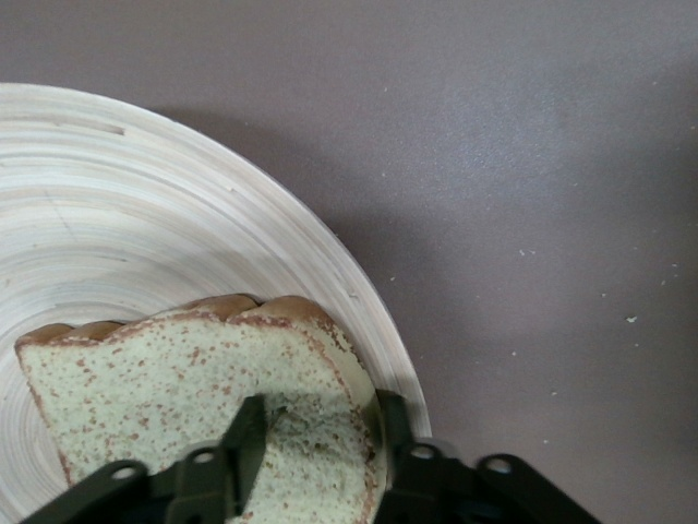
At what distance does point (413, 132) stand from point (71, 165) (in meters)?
0.137

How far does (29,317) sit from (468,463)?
21.4cm

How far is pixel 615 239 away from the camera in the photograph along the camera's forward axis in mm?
184

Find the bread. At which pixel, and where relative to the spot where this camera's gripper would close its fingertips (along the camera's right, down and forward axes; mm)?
(164, 371), offset (-61, -18, -2)

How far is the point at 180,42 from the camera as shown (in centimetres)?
18.3

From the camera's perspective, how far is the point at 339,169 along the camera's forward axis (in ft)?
0.611

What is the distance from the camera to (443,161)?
183mm

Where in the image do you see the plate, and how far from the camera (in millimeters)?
[164, 217], 165 millimeters

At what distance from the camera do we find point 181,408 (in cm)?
16.3

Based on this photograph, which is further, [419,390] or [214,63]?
[214,63]

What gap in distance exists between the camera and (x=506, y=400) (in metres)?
0.196

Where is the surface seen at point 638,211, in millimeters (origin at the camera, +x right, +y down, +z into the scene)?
(125, -23, 182)

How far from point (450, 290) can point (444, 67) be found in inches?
3.80

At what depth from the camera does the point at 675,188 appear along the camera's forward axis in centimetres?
17.9

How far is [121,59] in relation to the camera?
18.5 cm

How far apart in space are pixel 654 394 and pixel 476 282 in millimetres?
98

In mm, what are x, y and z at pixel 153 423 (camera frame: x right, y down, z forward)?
(-78, 63, 166)
